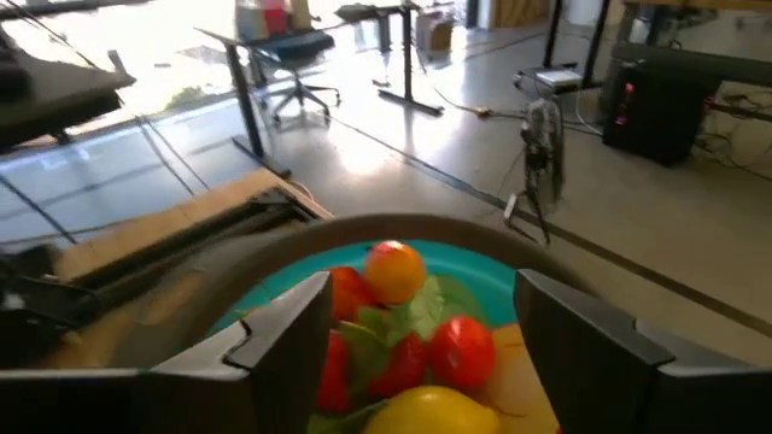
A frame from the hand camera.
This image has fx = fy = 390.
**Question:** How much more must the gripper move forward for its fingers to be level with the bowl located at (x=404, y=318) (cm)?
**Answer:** 5.1 cm

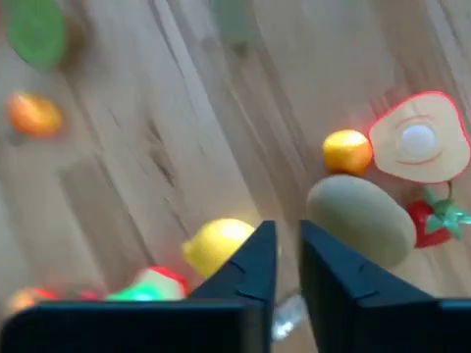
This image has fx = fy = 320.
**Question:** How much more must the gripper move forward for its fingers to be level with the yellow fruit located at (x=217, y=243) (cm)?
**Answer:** 7.8 cm

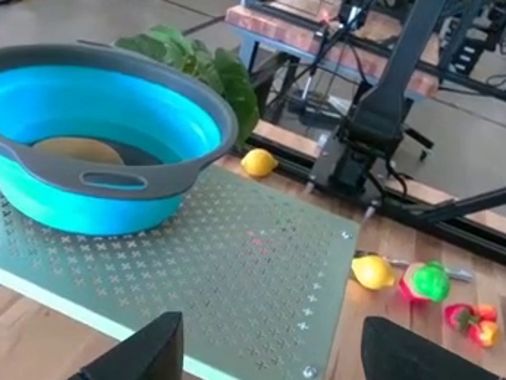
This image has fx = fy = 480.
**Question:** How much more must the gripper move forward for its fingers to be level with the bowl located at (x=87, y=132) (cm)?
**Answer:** 33.4 cm

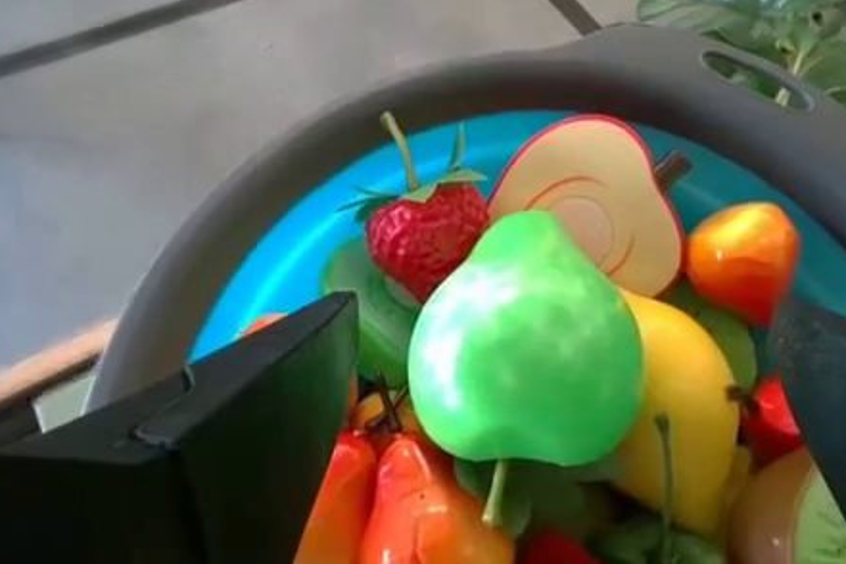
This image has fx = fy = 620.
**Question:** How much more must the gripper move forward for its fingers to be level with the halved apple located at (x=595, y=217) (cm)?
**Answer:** 6.4 cm

